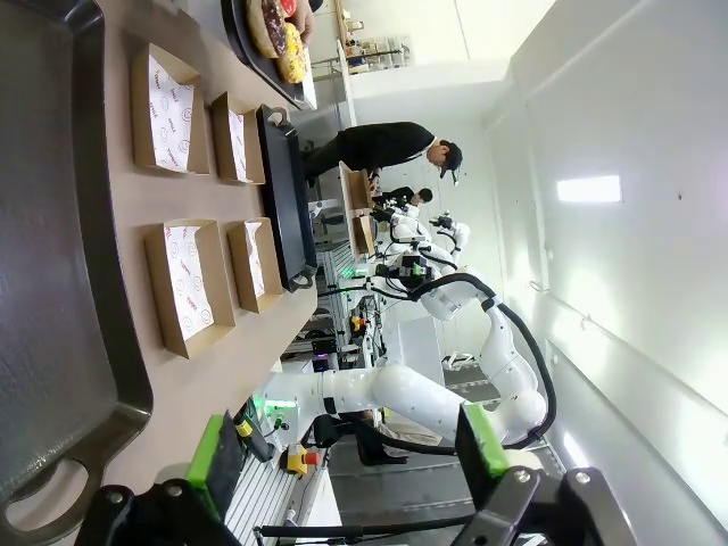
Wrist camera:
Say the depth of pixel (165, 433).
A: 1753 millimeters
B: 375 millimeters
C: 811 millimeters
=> B: 375 millimeters
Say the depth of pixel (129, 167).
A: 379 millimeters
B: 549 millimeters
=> A: 379 millimeters
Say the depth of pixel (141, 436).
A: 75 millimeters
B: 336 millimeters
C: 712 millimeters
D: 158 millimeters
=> B: 336 millimeters
